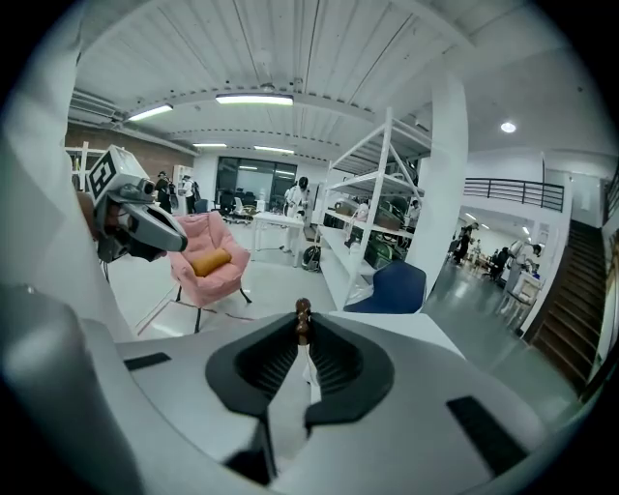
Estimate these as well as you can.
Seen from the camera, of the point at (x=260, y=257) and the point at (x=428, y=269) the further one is the point at (x=260, y=257).
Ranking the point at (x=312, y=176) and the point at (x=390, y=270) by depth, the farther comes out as the point at (x=312, y=176).
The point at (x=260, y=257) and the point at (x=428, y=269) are 2.5m apart.
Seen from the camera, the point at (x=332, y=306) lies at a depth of 1.7m.
